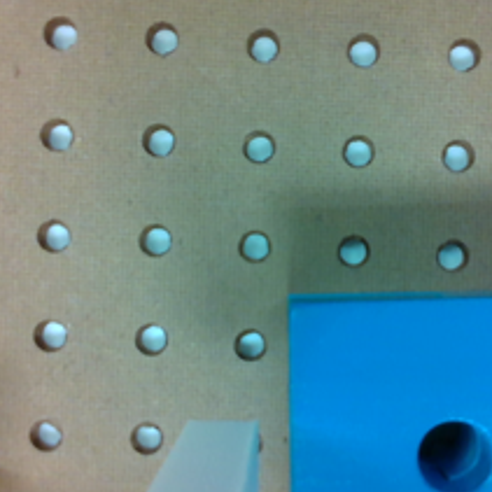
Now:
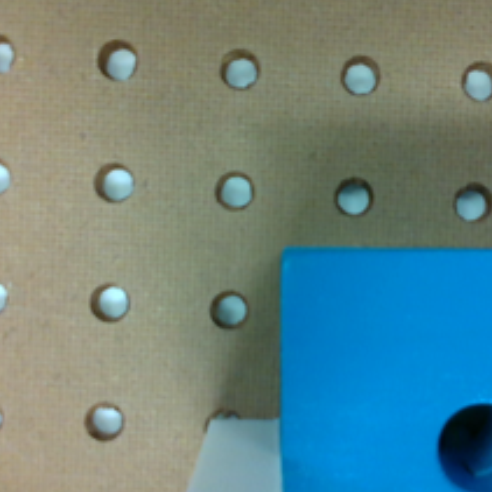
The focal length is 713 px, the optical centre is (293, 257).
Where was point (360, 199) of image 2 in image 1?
[359, 251]
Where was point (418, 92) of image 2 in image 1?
[406, 164]
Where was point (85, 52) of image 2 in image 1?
[131, 134]
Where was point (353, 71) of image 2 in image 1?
[352, 146]
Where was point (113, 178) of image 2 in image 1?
[153, 236]
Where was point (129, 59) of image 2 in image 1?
[167, 138]
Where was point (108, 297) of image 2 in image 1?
[149, 334]
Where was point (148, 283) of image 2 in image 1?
[182, 323]
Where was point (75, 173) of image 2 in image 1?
[123, 233]
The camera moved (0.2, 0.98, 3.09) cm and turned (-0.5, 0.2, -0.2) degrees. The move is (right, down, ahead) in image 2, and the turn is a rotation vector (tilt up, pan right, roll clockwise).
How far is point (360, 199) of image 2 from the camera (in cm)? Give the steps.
Match in image 1: (359, 251)
Lens distortion: small
Corrected for the turn = (359, 251) rotated by (0.5, -0.2, 0.2) degrees = (357, 245)
Parallax in y = 245 - 199 = 46 px
Pixels from centre = 245 - 257 = -12 px
Depth = (focal length * move down - pixels from centre * move ahead) / parallax = (713 * 0.98 - (-12) * 3.09) / 46 = (698.74 - (-37.08)) / 46 = 735.82 / 46 = 16.0 cm
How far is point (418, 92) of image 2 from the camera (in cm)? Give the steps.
Match in image 1: (406, 164)
Lens distortion: small
Corrected for the turn = (406, 164) rotated by (0.5, -0.2, 0.2) degrees = (404, 158)
Parallax in y = 158 - 92 = 66 px
Pixels from centre = 158 - 257 = -99 px
Depth = (focal length * move down - pixels from centre * move ahead) / parallax = (713 * 0.98 - (-99) * 3.09) / 66 = (698.74 - (-305.91)) / 66 = 1004.65 / 66 = 15.2 cm
